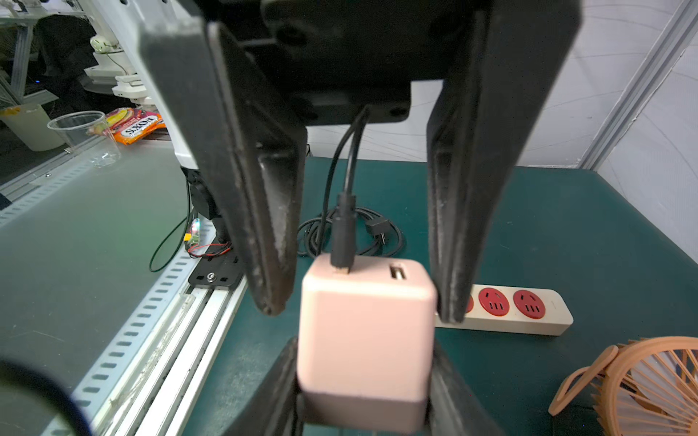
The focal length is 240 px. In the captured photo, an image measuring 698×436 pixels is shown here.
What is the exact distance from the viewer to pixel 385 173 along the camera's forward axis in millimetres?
604

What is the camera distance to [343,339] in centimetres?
7.2

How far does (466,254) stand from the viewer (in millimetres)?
71

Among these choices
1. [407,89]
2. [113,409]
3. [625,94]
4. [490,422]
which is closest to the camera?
[490,422]

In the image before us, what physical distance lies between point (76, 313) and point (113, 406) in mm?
151

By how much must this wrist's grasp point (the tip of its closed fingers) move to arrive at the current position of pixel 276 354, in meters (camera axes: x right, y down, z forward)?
(-0.097, 0.110, 0.203)

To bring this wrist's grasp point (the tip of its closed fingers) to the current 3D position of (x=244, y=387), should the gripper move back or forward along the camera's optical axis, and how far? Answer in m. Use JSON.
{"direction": "forward", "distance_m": 0.177}

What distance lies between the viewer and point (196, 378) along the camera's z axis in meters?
0.277

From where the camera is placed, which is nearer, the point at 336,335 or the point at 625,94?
the point at 336,335

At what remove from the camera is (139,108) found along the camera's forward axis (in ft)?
2.451

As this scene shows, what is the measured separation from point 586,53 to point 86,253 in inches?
39.16

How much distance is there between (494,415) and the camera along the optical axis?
266 mm

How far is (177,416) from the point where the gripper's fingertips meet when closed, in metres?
0.282

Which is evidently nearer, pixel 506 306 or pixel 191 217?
pixel 506 306

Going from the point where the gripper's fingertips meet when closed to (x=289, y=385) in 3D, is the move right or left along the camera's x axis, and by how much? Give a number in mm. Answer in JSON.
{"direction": "left", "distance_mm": 20}

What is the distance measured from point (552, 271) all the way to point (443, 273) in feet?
1.503

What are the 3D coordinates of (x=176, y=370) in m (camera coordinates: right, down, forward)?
(-0.207, 0.169, 0.282)

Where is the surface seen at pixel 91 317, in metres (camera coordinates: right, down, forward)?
(-0.346, 0.128, 0.320)

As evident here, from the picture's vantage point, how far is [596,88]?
21.42 inches

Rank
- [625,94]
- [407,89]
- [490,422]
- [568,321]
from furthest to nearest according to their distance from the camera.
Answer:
[625,94] > [568,321] > [407,89] > [490,422]

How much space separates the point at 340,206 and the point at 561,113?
736mm

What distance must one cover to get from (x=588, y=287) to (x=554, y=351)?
0.147 metres

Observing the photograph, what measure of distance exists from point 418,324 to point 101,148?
81.4 centimetres

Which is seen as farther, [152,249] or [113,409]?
[152,249]

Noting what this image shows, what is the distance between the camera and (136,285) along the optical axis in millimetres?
355

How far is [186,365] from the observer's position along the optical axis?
285mm

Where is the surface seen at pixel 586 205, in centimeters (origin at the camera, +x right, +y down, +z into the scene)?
(52.1, -1.7, 55.3)
